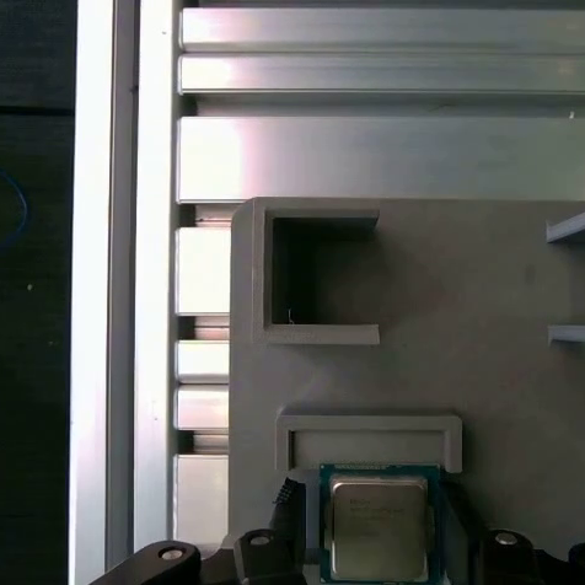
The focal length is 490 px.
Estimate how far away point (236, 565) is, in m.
0.098
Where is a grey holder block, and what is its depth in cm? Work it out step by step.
Pixel: (309, 440)
Edges: (275, 442), (461, 443)
Size in the image = √((461 − 275)² + (443 − 442)²) = 186 px
Real size ≈ 5.8 cm
Distance from the camera = focal length × real size / size in the image = 490 × 5.8 / 186 = 15.3 cm
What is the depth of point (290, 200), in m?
0.130
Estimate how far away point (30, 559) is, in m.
0.994
